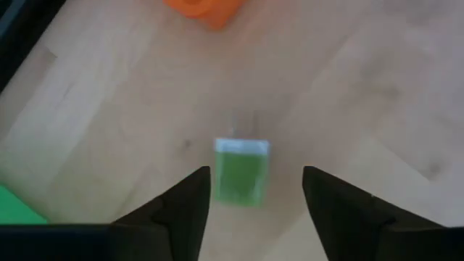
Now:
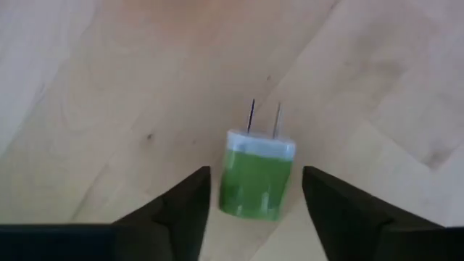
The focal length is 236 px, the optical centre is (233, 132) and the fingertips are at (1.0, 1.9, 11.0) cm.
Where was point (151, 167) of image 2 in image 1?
[186, 168]
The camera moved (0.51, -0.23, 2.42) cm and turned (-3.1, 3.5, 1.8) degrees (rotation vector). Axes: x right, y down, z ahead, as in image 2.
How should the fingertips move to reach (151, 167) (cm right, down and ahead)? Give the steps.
Match in image 1: (186, 168)
Lens distortion: small
Corrected for the turn = (186, 168) rotated by (3.1, -3.5, -1.8) degrees = (172, 157)
Disparity in x = 172 - 151 = 21 px
Pixels from centre = 172 - 233 = -61 px
Depth = (focal length * move right - pixels from centre * move ahead) / disparity = (236 * 0.51 - (-61) * 2.42) / 21 = (120.36 - (-147.62)) / 21 = 267.98 / 21 = 12.8 cm
Right of the camera = (x - centre x) * depth / focal length = (151 - 233) * 12.8 / 236 = -4.4 cm
Down from the camera = (y - centre y) * depth / focal length = (167 - 132) * 12.8 / 236 = 1.9 cm
From the fingertips = (right, down, depth) - fingertips = (-4.4, 1.9, 12.8) - (1.0, 1.9, 11.0) = (-5.4, 0.0, 1.8) cm
If I closed now, would that point be between the fingertips? no
